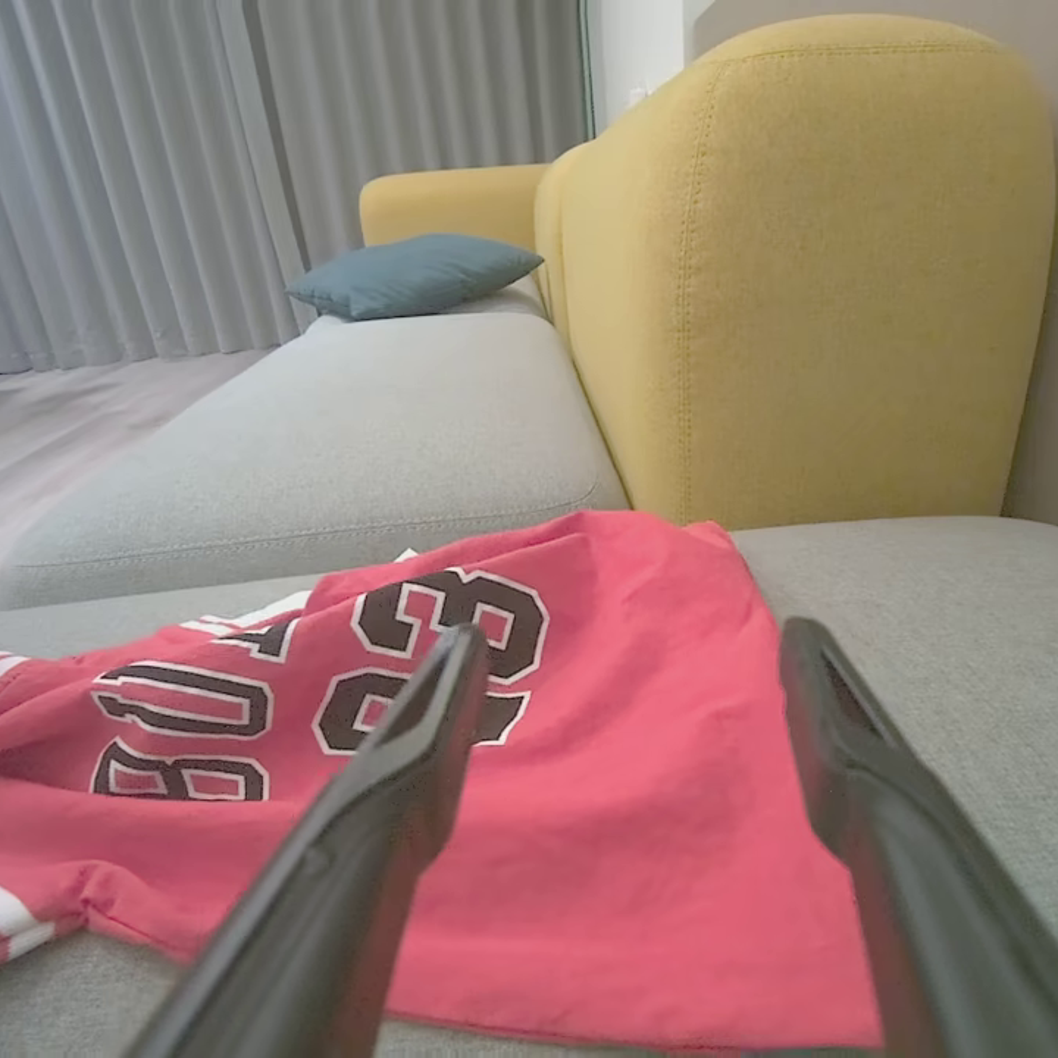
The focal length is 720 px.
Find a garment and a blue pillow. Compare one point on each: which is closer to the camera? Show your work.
Garment: pixel (65, 795), depth ≈ 23.1 cm
Blue pillow: pixel (410, 276), depth ≈ 157.6 cm
Depths: 23.1 < 157.6
Closer to the camera: garment
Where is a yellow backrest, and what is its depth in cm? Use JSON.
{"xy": [795, 225], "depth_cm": 48.8}
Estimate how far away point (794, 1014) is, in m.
0.18
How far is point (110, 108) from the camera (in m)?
2.97
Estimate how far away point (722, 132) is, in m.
0.48
